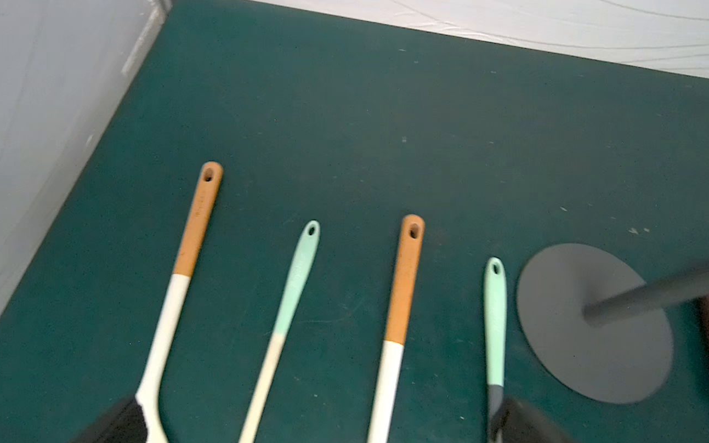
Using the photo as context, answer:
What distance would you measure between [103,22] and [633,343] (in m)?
0.68

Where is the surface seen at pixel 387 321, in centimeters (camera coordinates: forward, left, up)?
(34.7, -2.9, -8.6)

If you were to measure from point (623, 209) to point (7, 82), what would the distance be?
65.6 centimetres

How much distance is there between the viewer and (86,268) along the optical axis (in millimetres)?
351

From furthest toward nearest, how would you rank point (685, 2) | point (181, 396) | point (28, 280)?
point (685, 2), point (28, 280), point (181, 396)

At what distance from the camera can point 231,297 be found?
35.3 cm

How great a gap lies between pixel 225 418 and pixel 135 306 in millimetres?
134

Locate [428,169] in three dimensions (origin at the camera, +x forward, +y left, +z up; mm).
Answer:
(431, -82, 57)

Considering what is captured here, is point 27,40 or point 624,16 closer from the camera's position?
point 27,40

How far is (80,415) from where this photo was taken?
11.85 inches

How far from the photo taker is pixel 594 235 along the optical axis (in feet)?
1.35

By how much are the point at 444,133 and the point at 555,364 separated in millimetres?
252

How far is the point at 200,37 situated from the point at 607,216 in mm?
545

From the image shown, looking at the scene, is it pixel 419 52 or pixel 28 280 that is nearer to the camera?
pixel 28 280

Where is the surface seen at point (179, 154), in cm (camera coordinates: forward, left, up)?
(41.4, 20.7, 7.4)

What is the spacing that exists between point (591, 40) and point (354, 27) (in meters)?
0.32

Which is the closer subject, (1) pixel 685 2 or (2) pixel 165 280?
(2) pixel 165 280

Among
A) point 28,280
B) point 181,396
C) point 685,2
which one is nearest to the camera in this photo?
point 181,396

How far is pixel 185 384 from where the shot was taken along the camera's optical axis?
1.046ft

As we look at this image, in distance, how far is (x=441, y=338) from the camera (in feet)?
1.16

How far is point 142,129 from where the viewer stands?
1.397 feet

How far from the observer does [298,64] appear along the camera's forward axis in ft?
1.59

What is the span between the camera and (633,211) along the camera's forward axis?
42.8 cm
